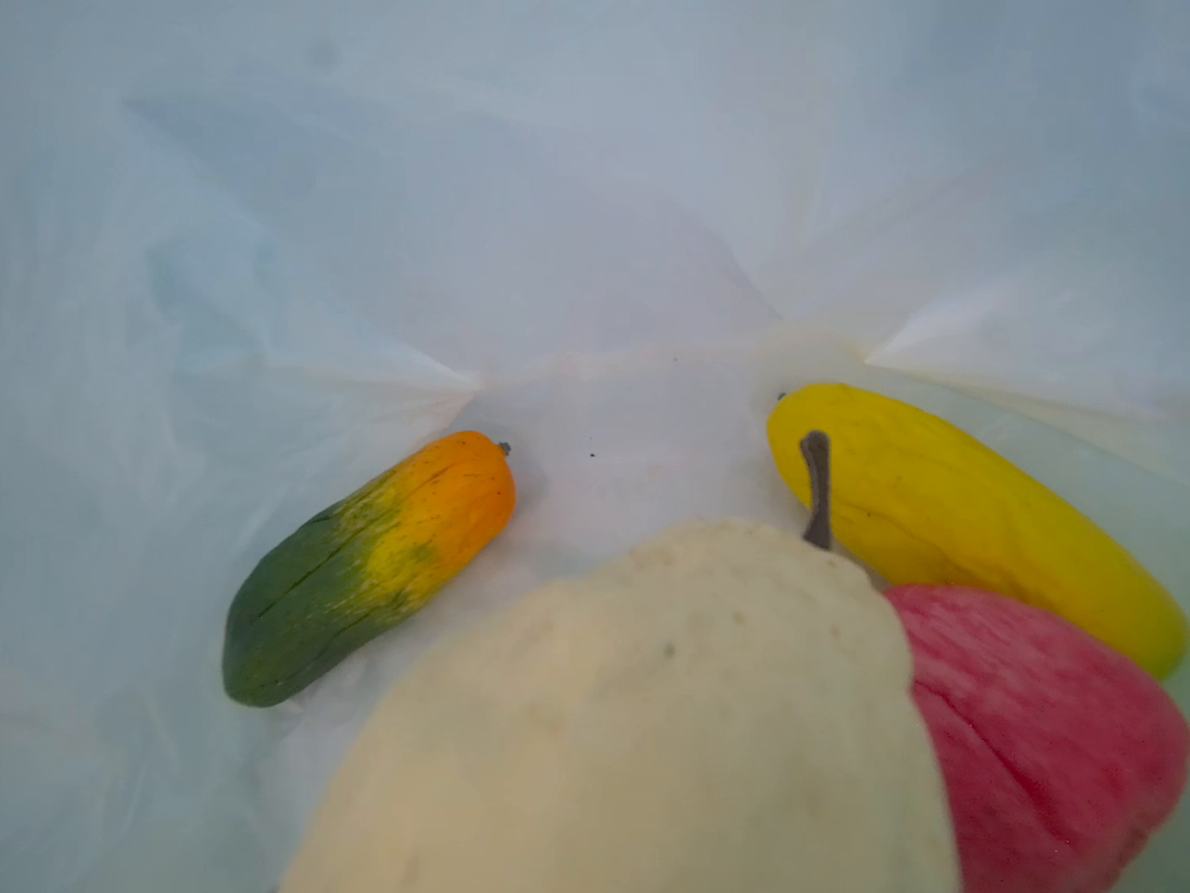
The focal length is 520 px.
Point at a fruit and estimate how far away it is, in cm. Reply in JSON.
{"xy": [379, 551], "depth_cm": 19.6}
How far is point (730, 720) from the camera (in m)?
0.07
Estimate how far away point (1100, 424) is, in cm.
20.2
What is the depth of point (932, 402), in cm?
22.1
